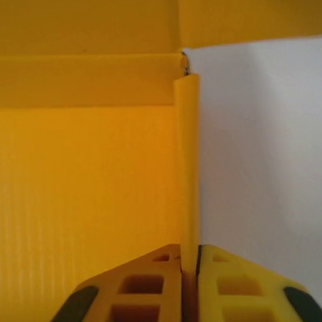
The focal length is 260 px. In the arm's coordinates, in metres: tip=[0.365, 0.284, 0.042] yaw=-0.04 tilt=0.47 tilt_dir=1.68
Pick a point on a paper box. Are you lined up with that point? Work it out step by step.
Paper box: at (75, 175)
Going straight down, the gripper lands at: (196, 243)
Gap right in the picture: about -0.055 m
Gap up in the picture: about 0.030 m
Picture right, in the arm's axes = (cos(yaw), sin(yaw)) = (cos(-0.04), sin(-0.04)) = (0.999, -0.040)
Picture up, in the arm's axes = (-sin(yaw), cos(yaw)) = (0.040, 0.999)
Move = gap right * picture right + gap up * picture up = -0.055 * (0.999, -0.040) + 0.030 * (0.040, 0.999) = (-0.054, 0.032) m
Goal = tip + move = (0.365, 0.284) + (-0.054, 0.032) = (0.311, 0.316) m
Distance to move = sqrt((-0.054)^2 + 0.032^2) = 0.063 m
Lined up (within 0.02 m)? 0.063 >= 0.02, so no
